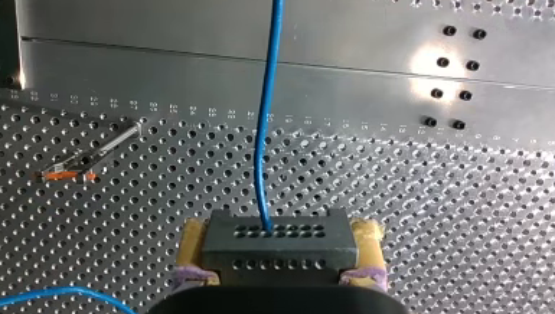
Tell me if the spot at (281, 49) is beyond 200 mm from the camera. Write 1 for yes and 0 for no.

1

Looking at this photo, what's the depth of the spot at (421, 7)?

approx. 425 mm

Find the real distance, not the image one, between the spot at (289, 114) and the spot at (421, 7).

approx. 163 mm

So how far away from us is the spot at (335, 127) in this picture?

approx. 456 mm

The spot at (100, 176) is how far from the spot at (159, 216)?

approx. 76 mm

